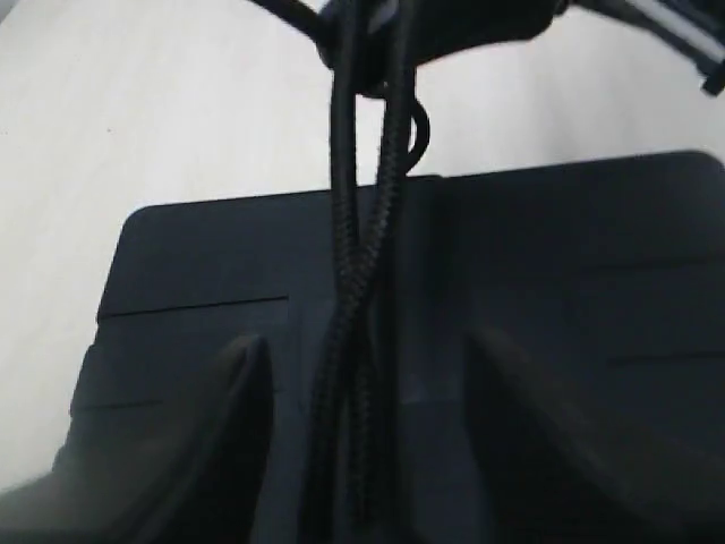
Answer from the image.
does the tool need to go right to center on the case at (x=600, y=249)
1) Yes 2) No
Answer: 1) Yes
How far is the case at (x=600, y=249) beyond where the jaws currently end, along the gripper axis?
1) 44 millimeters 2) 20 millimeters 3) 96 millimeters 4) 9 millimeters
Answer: 3) 96 millimeters
